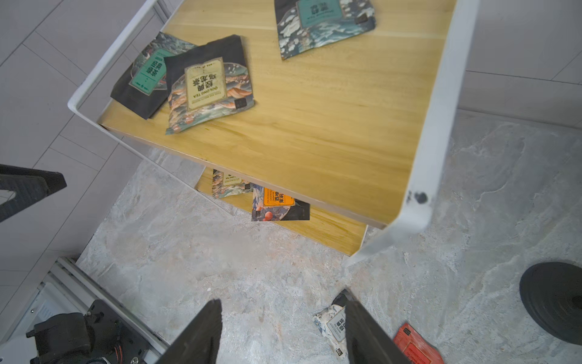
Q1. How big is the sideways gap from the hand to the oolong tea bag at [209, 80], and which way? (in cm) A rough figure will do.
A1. left 7cm

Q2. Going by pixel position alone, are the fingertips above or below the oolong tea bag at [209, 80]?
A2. below

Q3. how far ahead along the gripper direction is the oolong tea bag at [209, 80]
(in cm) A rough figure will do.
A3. ~14cm

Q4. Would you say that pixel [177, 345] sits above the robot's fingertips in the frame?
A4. no

